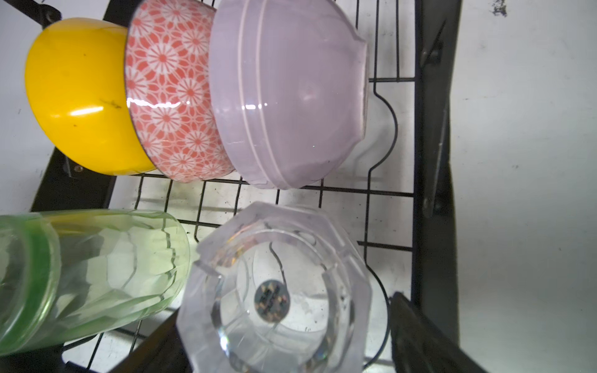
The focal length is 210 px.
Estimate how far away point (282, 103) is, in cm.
9.2
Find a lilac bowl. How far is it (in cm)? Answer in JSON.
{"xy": [289, 49], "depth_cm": 8.8}
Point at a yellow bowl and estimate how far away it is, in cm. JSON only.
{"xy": [75, 58], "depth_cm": 12.5}
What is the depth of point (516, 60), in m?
0.178
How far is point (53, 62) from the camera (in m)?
0.123
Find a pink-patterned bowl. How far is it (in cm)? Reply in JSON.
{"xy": [168, 100], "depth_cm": 10.6}
